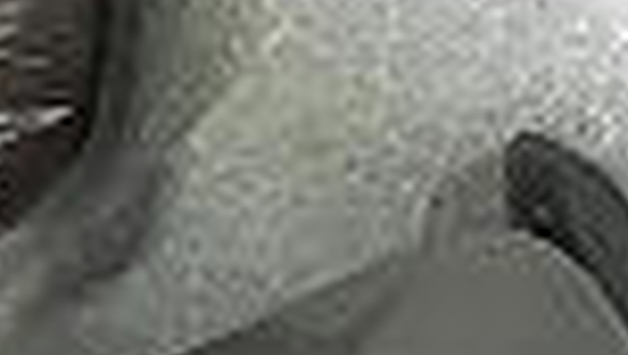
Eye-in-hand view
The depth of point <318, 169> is 506mm.
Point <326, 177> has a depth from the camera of 504mm.
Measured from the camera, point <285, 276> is 548mm away.
